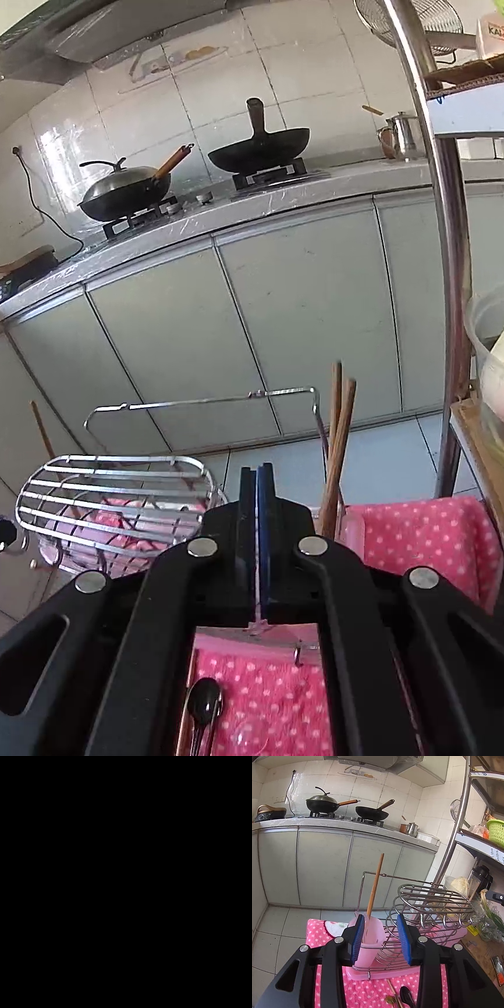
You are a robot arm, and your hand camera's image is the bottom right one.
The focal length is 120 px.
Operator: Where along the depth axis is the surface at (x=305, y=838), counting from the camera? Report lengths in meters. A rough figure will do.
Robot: 0.66 meters.
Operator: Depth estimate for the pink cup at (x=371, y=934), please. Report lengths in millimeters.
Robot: 177 millimeters.
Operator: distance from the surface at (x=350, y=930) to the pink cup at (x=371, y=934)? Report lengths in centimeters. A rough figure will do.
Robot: 10 centimeters.
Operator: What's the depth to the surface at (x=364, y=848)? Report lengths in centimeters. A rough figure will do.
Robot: 83 centimeters.
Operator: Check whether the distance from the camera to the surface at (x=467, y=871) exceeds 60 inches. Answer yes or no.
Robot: No.
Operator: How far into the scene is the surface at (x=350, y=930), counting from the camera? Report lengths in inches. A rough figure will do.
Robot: 4 inches.
